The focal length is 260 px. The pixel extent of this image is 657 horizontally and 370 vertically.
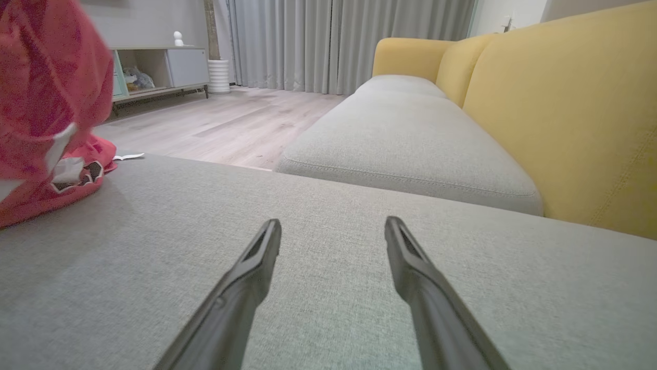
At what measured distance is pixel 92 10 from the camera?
1939mm

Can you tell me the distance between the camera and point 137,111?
223.4 centimetres

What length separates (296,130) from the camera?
6.489 ft

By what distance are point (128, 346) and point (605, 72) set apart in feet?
2.388

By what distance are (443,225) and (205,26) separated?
372.2cm

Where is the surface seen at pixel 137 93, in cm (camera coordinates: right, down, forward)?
(-154.0, -74.0, 209.7)

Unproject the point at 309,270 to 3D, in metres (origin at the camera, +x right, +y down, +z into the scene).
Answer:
(-0.015, 0.068, 0.198)

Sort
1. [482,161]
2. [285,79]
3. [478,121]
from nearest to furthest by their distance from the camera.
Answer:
[482,161]
[478,121]
[285,79]

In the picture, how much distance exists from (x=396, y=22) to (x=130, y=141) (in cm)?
302.8

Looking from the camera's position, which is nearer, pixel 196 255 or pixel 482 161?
pixel 196 255

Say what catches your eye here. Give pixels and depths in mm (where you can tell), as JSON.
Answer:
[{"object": "garment", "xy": [42, 101]}, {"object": "wooden floor", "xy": [219, 122], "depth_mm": 2081}]

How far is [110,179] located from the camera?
13.13 inches

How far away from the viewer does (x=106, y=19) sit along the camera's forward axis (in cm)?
207.7

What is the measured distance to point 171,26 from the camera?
105.22 inches

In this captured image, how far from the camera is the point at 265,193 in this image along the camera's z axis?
31.6 centimetres

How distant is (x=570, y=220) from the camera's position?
17.71 inches

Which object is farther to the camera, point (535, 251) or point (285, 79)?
point (285, 79)

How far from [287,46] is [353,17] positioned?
916mm
